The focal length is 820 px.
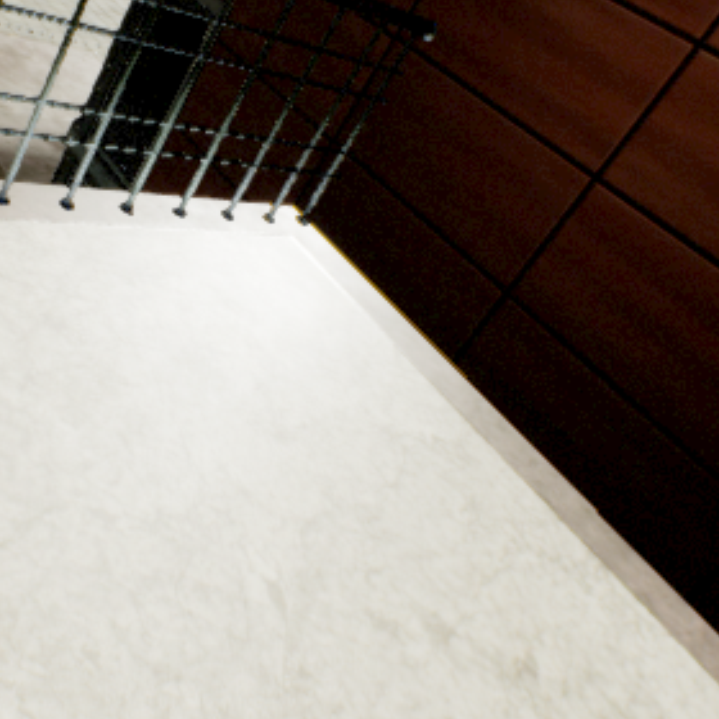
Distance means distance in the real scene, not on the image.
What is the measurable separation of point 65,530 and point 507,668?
1093 millimetres

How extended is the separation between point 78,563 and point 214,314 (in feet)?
3.63

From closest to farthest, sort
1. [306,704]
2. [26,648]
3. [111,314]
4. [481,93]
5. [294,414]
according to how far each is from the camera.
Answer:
1. [26,648]
2. [306,704]
3. [111,314]
4. [294,414]
5. [481,93]

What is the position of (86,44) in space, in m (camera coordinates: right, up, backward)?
(-3.84, 4.42, -10.61)

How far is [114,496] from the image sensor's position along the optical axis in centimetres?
180

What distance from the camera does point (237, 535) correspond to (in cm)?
194

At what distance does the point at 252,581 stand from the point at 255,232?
1.67 metres

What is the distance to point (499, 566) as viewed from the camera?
2.44 meters

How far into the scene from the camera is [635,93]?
9.05ft

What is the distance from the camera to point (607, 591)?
8.72ft

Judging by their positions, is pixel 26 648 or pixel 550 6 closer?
pixel 26 648

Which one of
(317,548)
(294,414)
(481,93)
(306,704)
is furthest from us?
(481,93)

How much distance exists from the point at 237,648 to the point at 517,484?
4.43 feet

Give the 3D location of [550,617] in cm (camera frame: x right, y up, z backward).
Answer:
(46, -64, -240)

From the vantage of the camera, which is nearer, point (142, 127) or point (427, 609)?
point (427, 609)

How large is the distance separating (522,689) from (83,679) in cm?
107

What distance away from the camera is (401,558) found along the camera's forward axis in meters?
2.23

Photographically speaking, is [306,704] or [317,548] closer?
[306,704]

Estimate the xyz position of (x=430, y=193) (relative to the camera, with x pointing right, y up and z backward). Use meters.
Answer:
(0.26, 0.65, -3.23)

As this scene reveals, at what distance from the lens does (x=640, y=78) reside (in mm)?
2744

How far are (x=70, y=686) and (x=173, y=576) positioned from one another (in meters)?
0.34

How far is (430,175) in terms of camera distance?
3.22 metres

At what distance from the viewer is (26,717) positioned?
1.36m
